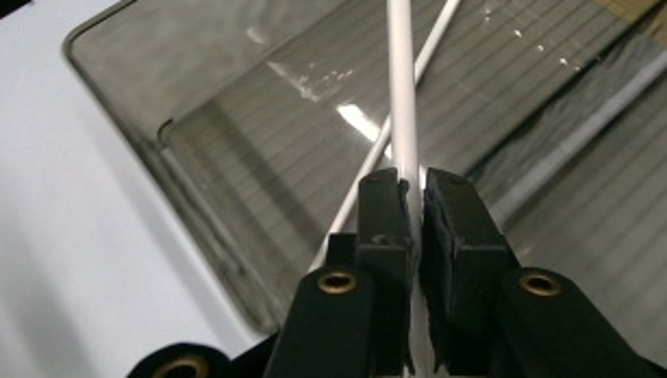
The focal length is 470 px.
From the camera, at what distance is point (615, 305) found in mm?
193

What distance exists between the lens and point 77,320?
0.769ft

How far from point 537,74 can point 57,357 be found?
27.4 centimetres

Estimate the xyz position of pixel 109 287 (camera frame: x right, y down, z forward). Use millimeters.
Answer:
(-108, 48, 238)

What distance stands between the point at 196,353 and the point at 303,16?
0.243 meters

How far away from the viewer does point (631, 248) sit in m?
0.201

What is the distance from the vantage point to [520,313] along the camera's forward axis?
0.062 m

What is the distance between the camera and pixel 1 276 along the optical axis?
0.822 feet

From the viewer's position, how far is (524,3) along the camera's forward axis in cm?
26.3

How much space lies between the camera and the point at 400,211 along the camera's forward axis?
0.274 feet

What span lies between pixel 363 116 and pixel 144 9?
0.115 metres

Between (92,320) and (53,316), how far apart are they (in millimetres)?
21

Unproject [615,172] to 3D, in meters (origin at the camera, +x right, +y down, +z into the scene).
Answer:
(0.134, -0.008, 0.215)

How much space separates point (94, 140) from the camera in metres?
0.275

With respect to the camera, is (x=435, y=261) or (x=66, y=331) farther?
(x=66, y=331)

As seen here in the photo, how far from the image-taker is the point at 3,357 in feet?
0.766

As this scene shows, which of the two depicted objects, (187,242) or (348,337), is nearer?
(348,337)

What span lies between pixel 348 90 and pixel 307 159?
4.6 centimetres

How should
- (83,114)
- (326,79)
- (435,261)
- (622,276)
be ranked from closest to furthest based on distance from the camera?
(435,261) → (622,276) → (326,79) → (83,114)

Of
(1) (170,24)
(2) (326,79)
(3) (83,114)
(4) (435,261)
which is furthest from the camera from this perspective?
(3) (83,114)

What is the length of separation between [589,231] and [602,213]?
0.011 m

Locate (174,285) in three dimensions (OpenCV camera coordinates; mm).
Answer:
(-75, 46, 232)

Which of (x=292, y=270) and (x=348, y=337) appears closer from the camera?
(x=348, y=337)
